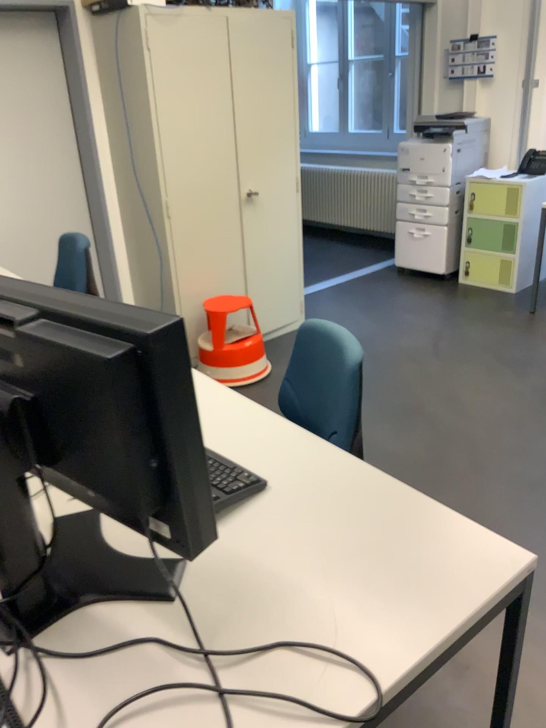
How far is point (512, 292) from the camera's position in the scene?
4520 millimetres

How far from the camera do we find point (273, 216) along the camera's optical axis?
12.4 feet

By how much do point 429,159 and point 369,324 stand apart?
1540 millimetres

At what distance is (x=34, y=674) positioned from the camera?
905mm

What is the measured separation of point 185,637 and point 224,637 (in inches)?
2.4

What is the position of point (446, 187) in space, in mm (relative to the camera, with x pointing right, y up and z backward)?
(1325, 1277, -4645)

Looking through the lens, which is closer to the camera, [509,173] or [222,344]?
[222,344]

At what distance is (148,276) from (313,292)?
1.42 metres

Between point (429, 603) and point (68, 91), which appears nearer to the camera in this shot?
point (429, 603)

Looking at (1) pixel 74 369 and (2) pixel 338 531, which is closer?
(1) pixel 74 369

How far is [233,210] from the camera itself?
11.6ft

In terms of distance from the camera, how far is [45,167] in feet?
11.4

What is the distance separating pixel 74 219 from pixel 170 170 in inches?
32.1

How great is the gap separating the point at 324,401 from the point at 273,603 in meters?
0.79

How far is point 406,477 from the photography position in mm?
2508

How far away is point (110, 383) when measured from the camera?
2.46ft

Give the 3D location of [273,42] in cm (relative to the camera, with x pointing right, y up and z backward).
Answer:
(1, 175, -342)

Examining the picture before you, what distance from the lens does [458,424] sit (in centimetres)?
288

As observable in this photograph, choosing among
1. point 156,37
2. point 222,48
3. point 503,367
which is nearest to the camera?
point 156,37

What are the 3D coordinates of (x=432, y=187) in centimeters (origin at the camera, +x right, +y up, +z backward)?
(123, 129, -471)

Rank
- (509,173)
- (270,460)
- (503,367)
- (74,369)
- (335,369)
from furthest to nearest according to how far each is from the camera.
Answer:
(509,173)
(503,367)
(335,369)
(270,460)
(74,369)

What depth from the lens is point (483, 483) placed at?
245cm

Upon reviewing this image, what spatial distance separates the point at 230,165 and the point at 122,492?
114 inches
